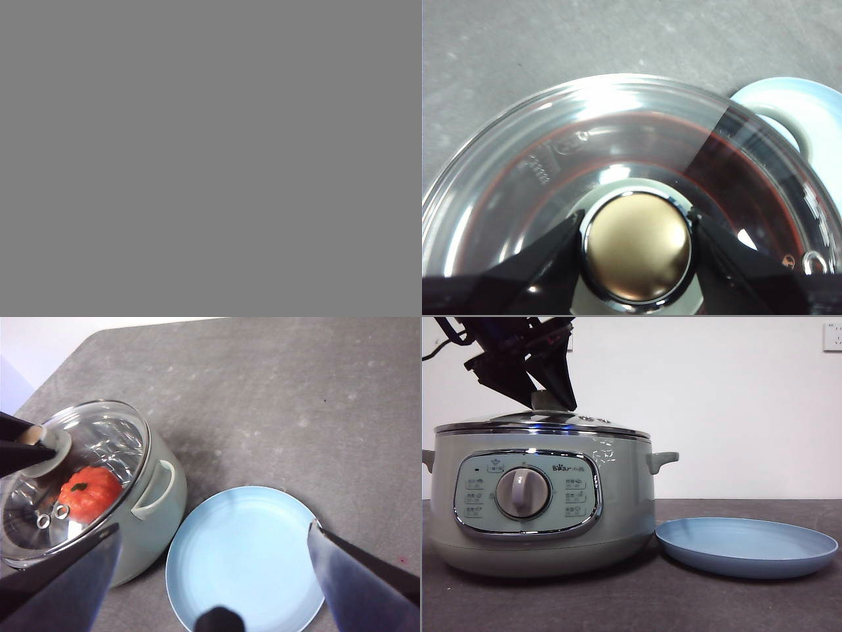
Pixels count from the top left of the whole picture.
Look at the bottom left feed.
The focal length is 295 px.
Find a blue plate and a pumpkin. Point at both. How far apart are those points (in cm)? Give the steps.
Blue plate: pixel (243, 553), depth: about 38.0 cm
Pumpkin: pixel (88, 493), depth: about 37.7 cm
Difference across the image: about 21.1 cm
Depth difference = 38.0 - 37.7 = 0.3 cm
Straight-line distance = sqrt(difference across the image^2 + depth difference^2) = sqrt(21.1^2 + 0.3^2) = 21.1 cm
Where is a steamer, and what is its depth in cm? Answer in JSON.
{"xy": [148, 527], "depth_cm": 34.7}
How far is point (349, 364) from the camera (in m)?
0.517
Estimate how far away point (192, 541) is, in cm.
40.8
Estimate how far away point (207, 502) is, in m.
0.415
